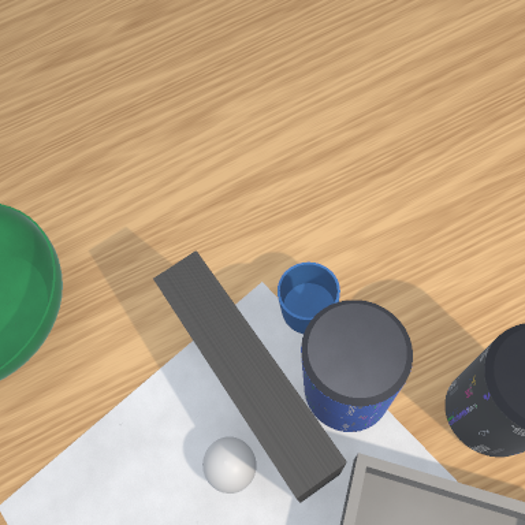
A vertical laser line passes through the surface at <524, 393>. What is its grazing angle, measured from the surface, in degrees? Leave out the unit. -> 90
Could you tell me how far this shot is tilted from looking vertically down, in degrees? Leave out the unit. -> 24
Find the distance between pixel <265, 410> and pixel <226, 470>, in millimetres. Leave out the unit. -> 82
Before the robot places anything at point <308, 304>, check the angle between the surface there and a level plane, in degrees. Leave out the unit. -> 0
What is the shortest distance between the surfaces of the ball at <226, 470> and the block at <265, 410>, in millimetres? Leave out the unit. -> 9
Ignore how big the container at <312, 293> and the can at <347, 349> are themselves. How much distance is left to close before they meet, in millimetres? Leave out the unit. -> 16
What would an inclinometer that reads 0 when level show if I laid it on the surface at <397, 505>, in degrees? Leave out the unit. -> 0
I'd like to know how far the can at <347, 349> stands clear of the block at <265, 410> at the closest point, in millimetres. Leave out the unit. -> 9
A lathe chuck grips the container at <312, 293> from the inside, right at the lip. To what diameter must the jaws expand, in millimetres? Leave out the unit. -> 44
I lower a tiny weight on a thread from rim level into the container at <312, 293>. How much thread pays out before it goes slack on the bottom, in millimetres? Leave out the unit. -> 39
